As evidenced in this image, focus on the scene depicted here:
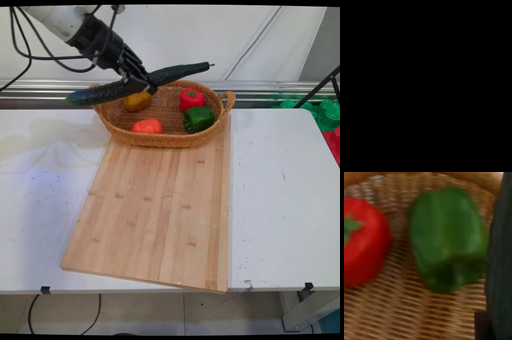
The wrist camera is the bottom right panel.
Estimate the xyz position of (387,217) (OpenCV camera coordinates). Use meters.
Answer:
(-0.039, -0.037, 0.441)

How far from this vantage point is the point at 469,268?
0.387 m

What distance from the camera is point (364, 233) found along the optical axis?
0.383m

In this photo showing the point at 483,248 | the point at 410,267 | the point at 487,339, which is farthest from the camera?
the point at 410,267

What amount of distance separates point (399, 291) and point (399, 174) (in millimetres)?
109

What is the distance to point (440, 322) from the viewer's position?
40.9cm

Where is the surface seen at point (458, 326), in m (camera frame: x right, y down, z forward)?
(0.027, 0.062, 0.407)

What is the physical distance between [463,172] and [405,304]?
0.131 m

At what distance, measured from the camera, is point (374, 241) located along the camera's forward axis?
38.7cm

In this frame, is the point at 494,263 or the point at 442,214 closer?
the point at 494,263

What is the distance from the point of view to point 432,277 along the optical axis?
382 mm

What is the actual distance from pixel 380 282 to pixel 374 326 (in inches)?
1.67

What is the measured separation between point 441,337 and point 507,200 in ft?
0.873

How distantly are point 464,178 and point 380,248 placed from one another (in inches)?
3.85

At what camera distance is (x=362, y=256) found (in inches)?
15.04

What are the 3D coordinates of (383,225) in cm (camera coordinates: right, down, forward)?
(-3.9, -2.6, 40.0)

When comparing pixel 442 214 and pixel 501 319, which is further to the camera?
pixel 442 214

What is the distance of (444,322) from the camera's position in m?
0.410

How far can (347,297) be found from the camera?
429 mm

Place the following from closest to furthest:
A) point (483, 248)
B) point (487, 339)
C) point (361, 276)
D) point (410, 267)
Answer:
point (487, 339)
point (483, 248)
point (361, 276)
point (410, 267)

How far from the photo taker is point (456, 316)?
1.345 feet

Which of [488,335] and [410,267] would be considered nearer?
[488,335]

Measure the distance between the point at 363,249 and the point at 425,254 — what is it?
53mm
